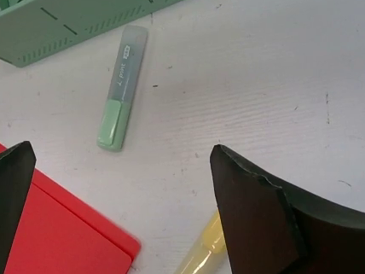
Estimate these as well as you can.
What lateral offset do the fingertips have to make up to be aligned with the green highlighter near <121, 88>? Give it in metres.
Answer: Roughly 0.008m left for the green highlighter near <121, 88>.
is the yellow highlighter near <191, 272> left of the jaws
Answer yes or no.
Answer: no
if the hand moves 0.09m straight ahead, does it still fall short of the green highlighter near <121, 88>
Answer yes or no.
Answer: yes
